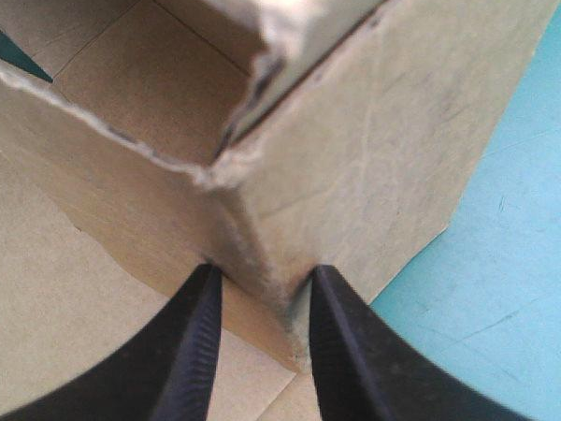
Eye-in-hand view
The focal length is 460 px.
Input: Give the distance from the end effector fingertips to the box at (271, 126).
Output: Something like 64 mm.
